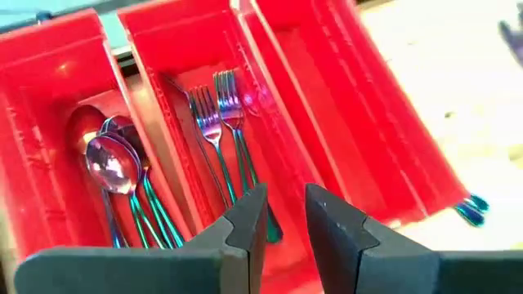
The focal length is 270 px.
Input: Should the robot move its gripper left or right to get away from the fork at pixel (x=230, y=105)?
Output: right
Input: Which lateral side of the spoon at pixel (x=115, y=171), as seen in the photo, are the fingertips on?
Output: right
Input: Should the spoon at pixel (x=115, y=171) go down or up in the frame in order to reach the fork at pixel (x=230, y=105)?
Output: up
